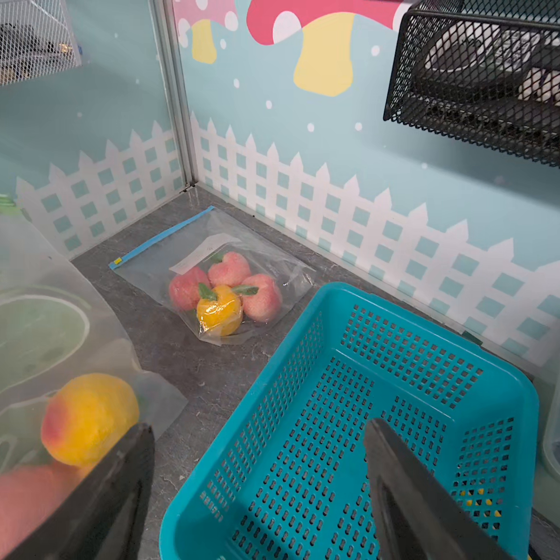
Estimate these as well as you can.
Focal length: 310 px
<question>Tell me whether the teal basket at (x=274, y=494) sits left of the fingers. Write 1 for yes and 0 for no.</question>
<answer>0</answer>
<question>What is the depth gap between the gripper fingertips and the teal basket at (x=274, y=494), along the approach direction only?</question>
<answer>Roughly 6.3in.</answer>
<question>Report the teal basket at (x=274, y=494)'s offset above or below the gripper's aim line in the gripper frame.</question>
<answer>11.9in down.</answer>
